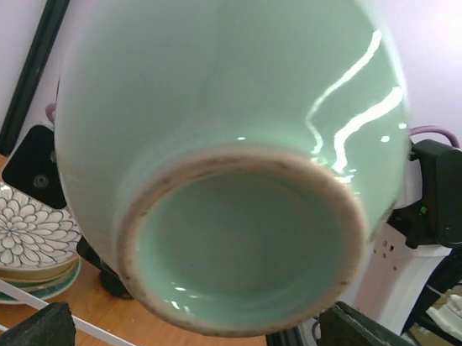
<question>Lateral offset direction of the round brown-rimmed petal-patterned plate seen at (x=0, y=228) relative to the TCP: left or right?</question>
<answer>left</answer>
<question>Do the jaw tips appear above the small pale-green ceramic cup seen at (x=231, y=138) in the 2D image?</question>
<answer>no</answer>
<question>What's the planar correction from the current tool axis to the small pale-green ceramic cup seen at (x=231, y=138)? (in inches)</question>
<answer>right 0.2 inches / up 2.3 inches</answer>
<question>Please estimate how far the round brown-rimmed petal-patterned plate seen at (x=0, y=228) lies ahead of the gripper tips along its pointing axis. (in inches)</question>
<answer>12.4 inches</answer>
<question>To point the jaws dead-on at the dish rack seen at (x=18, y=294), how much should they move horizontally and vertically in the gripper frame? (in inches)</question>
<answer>left 6.0 inches / down 4.7 inches</answer>
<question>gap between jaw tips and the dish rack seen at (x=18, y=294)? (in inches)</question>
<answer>9.6 inches</answer>
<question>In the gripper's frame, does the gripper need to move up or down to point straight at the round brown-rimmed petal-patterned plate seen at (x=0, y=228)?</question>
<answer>down</answer>
